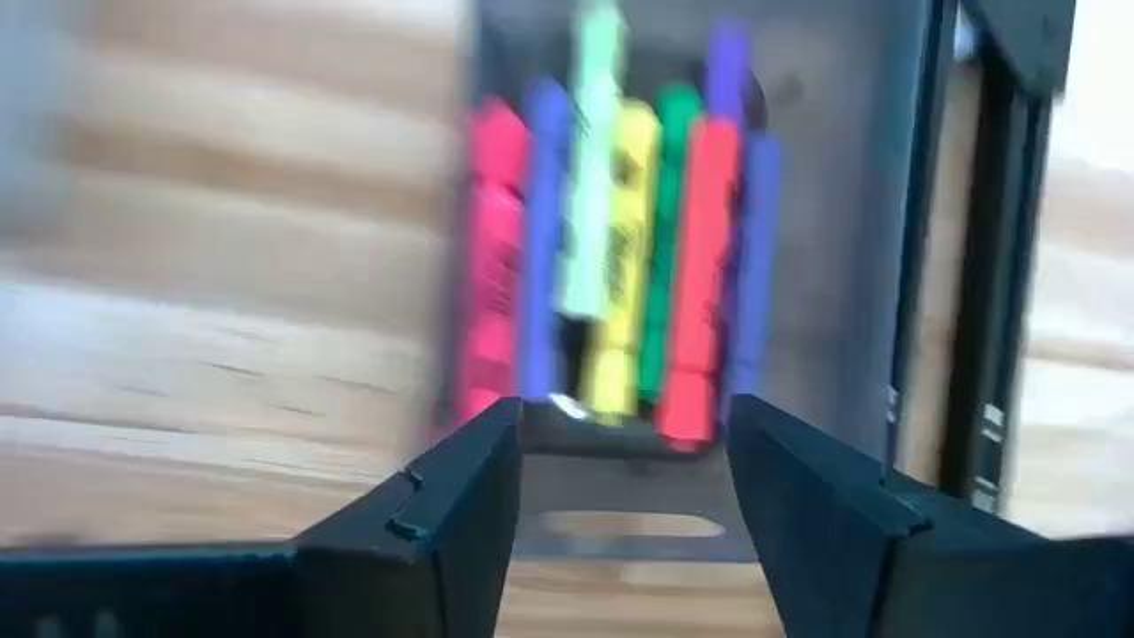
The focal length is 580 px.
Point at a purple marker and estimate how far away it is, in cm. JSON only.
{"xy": [550, 100], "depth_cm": 21.3}
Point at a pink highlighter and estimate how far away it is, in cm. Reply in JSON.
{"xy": [486, 381], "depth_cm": 20.8}
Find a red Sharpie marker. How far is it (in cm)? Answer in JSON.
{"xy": [686, 410], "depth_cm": 20.7}
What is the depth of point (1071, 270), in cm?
27.9
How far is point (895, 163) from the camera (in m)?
0.255
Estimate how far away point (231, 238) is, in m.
0.210
